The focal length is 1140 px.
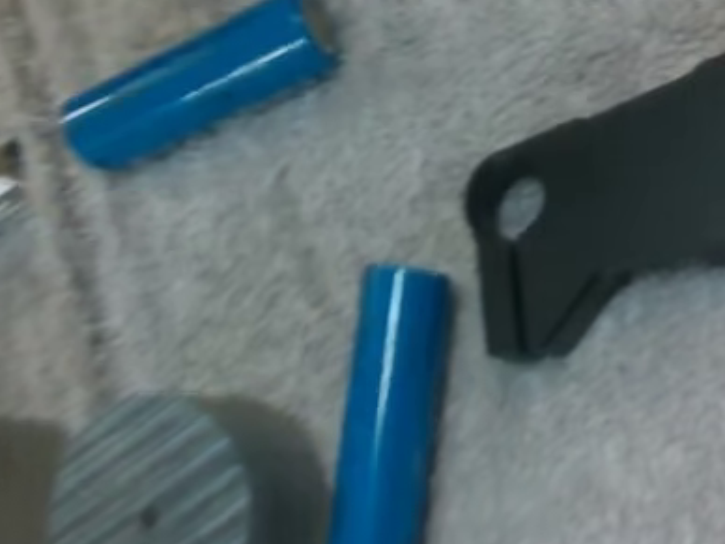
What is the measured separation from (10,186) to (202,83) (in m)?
0.07

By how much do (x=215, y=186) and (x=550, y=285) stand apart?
9.2cm

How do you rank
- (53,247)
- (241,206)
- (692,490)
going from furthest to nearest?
(53,247), (241,206), (692,490)

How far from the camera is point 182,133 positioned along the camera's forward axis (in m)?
0.27

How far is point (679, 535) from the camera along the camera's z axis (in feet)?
0.66

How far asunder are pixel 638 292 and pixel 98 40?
0.15m

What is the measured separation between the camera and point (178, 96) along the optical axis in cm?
25.8

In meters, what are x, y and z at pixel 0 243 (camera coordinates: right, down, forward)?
(-0.090, -0.007, 0.296)

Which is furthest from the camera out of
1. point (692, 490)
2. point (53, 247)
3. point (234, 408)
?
point (53, 247)

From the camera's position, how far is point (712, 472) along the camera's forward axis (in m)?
0.20

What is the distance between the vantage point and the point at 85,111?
26.9 centimetres

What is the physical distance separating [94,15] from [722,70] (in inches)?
6.33

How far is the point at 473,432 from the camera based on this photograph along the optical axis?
22.6 centimetres

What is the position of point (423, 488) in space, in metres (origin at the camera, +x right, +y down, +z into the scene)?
(0.012, 0.043, 0.221)

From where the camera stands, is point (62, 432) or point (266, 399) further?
point (62, 432)

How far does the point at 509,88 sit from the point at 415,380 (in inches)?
2.49

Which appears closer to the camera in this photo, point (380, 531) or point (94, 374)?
point (380, 531)

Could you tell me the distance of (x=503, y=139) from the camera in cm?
23.3

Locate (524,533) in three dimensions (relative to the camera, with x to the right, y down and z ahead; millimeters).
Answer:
(31, 51, 217)

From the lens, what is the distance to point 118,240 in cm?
27.7

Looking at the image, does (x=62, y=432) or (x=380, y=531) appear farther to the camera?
(x=62, y=432)

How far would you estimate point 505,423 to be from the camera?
8.76 inches

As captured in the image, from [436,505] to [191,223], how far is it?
89mm
